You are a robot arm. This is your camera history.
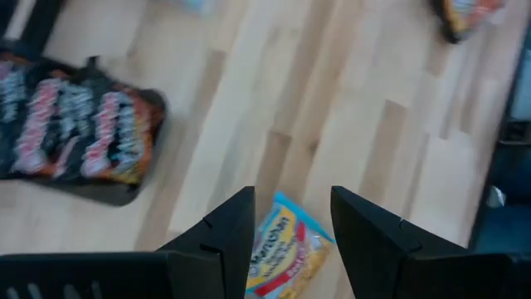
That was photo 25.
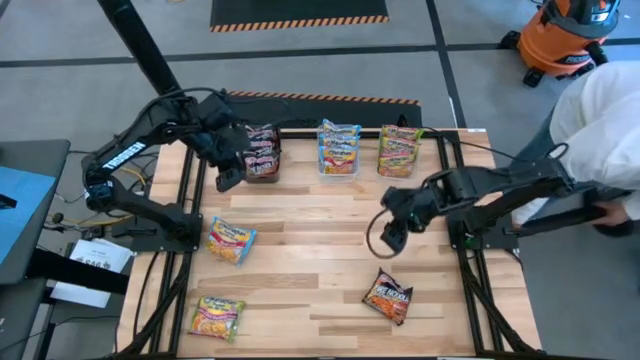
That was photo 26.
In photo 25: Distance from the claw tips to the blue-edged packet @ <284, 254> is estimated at 28 centimetres.
